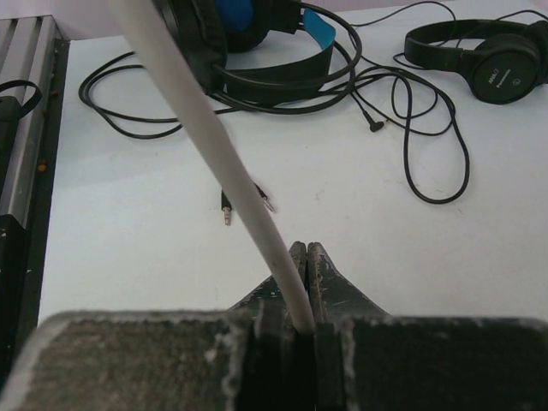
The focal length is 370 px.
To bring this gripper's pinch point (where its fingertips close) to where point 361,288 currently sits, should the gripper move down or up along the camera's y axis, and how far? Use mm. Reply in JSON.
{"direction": "down", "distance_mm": 39}

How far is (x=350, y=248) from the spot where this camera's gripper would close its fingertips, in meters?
0.127

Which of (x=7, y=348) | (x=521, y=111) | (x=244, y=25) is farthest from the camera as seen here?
(x=244, y=25)

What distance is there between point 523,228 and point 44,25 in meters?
0.612

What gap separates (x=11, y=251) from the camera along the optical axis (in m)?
0.280

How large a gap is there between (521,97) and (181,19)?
0.353m

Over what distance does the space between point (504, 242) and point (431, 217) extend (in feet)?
0.187

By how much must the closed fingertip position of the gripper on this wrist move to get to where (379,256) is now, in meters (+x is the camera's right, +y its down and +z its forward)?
(0.064, 0.019, 0.113)

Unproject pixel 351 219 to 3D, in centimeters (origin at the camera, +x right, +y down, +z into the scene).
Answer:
(6.1, 1.1, 28.5)

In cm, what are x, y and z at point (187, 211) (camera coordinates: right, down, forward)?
(-6.6, 0.5, 29.5)

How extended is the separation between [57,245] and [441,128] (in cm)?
35.0

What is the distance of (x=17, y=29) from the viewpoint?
0.504 m

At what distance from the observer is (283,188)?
0.309 m

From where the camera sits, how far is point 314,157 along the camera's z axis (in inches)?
13.08

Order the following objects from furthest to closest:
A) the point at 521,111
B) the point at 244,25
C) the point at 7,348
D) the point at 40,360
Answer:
1. the point at 244,25
2. the point at 521,111
3. the point at 7,348
4. the point at 40,360

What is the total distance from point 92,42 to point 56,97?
4.64 inches

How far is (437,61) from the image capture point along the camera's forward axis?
386 mm

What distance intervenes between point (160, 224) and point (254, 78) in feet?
0.502

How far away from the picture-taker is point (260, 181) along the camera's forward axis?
314 mm

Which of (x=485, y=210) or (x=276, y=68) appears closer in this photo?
(x=485, y=210)

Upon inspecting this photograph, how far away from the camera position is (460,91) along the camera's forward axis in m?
0.400

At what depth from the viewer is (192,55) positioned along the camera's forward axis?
35.0 cm

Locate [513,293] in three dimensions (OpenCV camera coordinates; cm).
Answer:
(16.5, 6.1, 23.9)

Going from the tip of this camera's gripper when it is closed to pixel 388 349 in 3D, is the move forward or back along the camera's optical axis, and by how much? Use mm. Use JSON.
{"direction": "back", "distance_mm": 117}

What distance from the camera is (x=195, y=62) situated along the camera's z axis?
349 millimetres

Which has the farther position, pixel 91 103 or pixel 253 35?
pixel 253 35

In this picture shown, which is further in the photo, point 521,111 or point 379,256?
point 521,111
